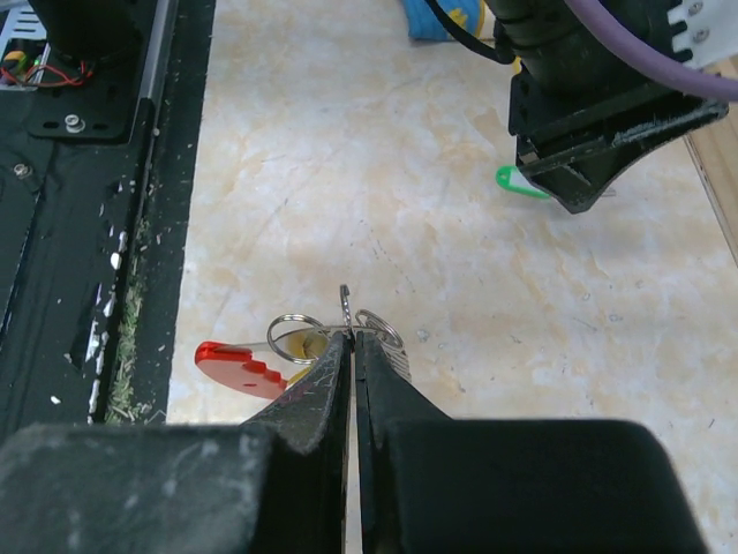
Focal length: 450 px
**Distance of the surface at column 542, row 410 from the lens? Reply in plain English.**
I'd say 11.7 inches.

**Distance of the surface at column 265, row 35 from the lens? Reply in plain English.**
I'd say 16.0 inches.

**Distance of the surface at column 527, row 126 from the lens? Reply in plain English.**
I'd say 9.8 inches.

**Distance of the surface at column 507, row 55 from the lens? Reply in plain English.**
I'd say 9.2 inches.

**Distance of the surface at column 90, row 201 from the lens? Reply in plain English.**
I'd say 12.7 inches.

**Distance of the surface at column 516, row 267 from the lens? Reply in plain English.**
I'd say 13.3 inches.

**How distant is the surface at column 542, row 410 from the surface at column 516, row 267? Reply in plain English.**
That's roughly 4.1 inches.

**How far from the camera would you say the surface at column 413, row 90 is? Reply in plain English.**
It's 15.6 inches away.

